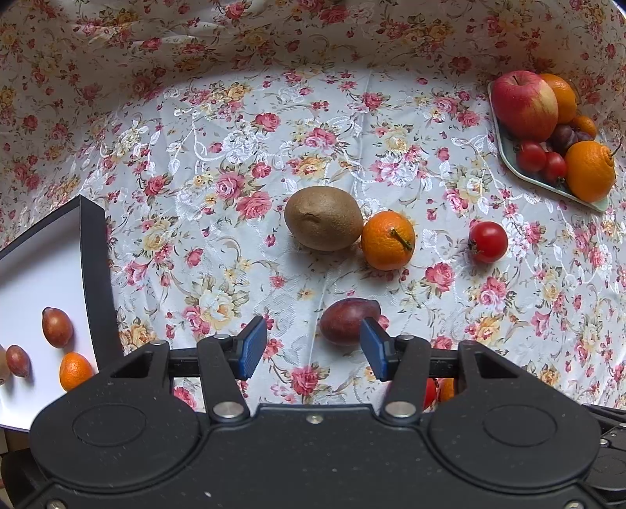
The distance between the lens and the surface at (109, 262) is 226 millimeters.
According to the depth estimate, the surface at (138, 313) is 214 millimeters from the camera.
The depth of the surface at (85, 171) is 259 millimeters.
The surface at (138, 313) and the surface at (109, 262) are 62 millimeters apart.
